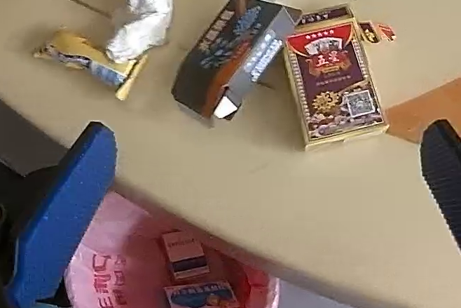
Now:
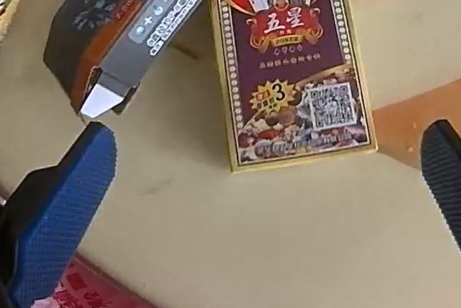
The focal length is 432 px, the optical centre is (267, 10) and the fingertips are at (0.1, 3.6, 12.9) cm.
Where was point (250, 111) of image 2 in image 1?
[313, 110]
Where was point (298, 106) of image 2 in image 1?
[340, 104]
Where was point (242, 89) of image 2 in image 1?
[307, 98]
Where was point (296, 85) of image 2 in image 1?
[338, 93]
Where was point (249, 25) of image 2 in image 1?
[307, 62]
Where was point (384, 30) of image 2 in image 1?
[386, 63]
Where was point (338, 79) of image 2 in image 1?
[361, 88]
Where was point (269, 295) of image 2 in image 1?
[333, 233]
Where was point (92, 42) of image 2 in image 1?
[218, 73]
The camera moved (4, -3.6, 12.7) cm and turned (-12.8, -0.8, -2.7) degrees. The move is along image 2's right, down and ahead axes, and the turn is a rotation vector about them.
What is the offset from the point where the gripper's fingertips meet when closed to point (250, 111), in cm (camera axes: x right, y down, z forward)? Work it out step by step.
Match in image 1: (313, 110)
Lens distortion: small
Without the rotation = (313, 110) rotated by (12.8, 0.8, 2.7) degrees = (315, 14)
Parallax in y = 14 - 111 = -97 px
Pixels from centre = 14 - 10 = 4 px
Depth = (focal length * move down - pixels from centre * move ahead) / parallax = (432 * (-3.6) - 4 * 12.7) / (-97) = (-1555.2 - 50.8) / (-97) = -1606 / (-97) = 16.6 cm
Right of the camera = (x - centre x) * depth / focal length = (250 - 267) * 16.6 / 432 = -0.7 cm
Down from the camera = (y - centre y) * depth / focal length = (111 - 10) * 16.6 / 432 = 3.9 cm
From the fingertips = (right, down, depth) - fingertips = (-0.7, 3.9, 16.6) - (0.1, 3.6, 12.9) = (-0.8, 0.3, 3.7) cm
If I closed now, would that point be between the fingertips? no
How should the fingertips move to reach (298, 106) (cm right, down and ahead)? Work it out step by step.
Match in image 1: (340, 104)
Lens distortion: small
Without the rotation = (340, 104) rotated by (12.8, 0.8, 2.7) degrees = (342, 10)
Parallax in y = 10 - 106 = -96 px
Pixels from centre = 10 - 10 = 0 px
Depth = (focal length * move down - pixels from centre * move ahead) / parallax = (432 * (-3.6) - 0 * 12.7) / (-96) = (-1555.2 - 0) / (-96) = -1555.2 / (-96) = 16.2 cm
Right of the camera = (x - centre x) * depth / focal length = (298 - 267) * 16.2 / 432 = 1.2 cm
Down from the camera = (y - centre y) * depth / focal length = (106 - 10) * 16.2 / 432 = 3.6 cm
From the fingertips = (right, down, depth) - fingertips = (1.2, 3.6, 16.2) - (0.1, 3.6, 12.9) = (1.1, 0.0, 3.3) cm
If I closed now, would that point be between the fingertips? no
